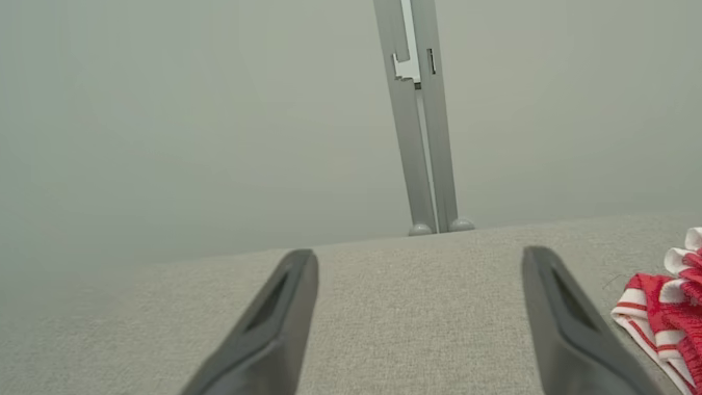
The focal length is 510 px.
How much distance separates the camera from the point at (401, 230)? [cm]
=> approximately 81.2 centimetres
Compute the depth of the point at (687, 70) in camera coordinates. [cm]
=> approximately 64.5 centimetres
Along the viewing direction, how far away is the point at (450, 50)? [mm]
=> approximately 695 millimetres
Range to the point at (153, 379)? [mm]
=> approximately 361 millimetres
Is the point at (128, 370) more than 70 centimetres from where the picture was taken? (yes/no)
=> no
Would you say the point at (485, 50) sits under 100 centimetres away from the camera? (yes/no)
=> yes
